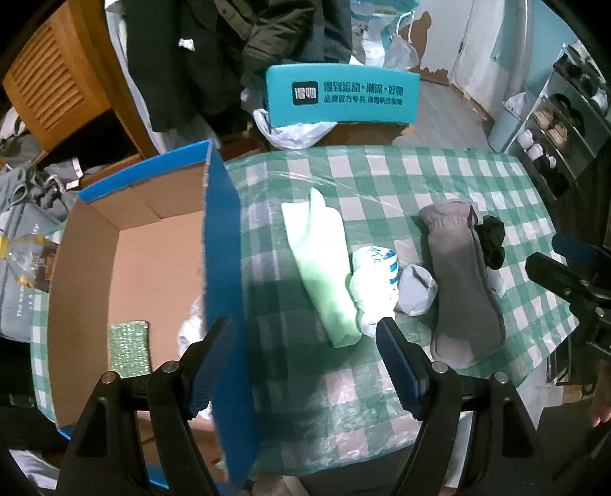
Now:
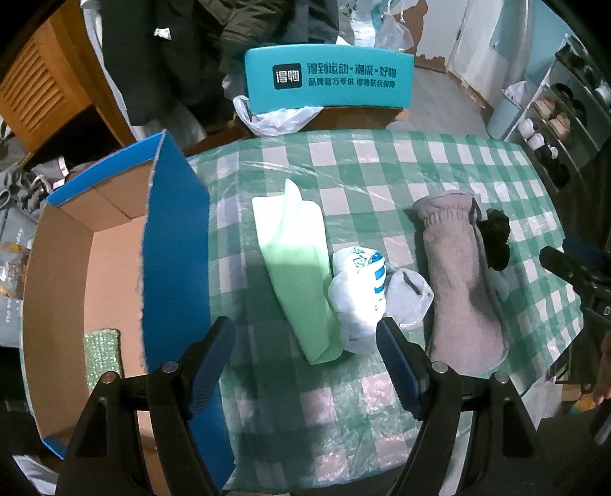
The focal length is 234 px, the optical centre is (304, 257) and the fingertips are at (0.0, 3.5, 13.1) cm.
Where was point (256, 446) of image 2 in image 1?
[283, 426]
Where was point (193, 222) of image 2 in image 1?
[228, 222]
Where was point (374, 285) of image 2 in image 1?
[389, 276]
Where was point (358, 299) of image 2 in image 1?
[376, 289]
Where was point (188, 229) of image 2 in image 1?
[225, 228]
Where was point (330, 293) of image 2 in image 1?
[351, 286]
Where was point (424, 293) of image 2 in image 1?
[430, 286]
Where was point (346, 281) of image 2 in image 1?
[365, 274]
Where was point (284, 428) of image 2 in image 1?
[310, 407]
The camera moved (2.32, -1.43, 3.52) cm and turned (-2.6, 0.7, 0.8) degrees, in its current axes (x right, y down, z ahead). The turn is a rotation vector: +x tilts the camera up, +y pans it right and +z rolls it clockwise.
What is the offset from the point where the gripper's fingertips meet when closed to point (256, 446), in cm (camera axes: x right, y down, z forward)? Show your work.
In image 1: (283, 426)
Lens distortion: too large to triangulate
Depth ≈ 16.2 cm
Right of the camera ≈ -4.4 cm
Down from the camera ≈ 17.6 cm
Offset = (right, down, depth) − fingertips = (-4.4, 17.6, 16.2) − (0.0, 3.5, 13.1) = (-4.4, 14.1, 3.1) cm
Between the fingers? no
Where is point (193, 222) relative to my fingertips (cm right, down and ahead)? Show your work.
In image 1: (228, 222)
Lens distortion: too large to triangulate
Depth ≈ 19.9 cm
Right of the camera ≈ -10.3 cm
Down from the camera ≈ -3.3 cm
Offset = (right, down, depth) − fingertips = (-10.3, -3.3, 19.9) − (0.0, 3.5, 13.1) = (-10.3, -6.8, 6.8) cm
Between the fingers? no
